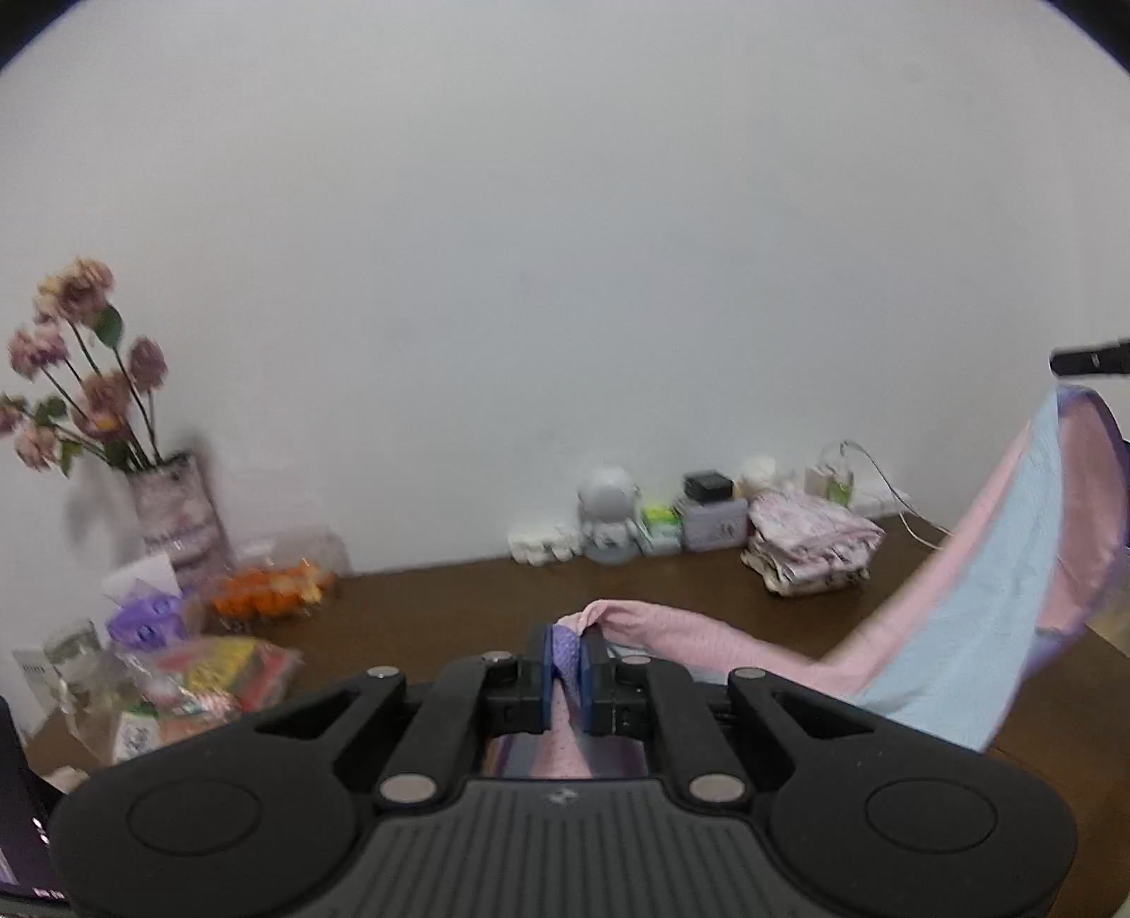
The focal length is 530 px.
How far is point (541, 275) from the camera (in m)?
0.684
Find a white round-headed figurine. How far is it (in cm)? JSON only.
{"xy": [609, 495], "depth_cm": 73.7}
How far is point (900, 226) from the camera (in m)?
0.686
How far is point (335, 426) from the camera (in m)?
0.730
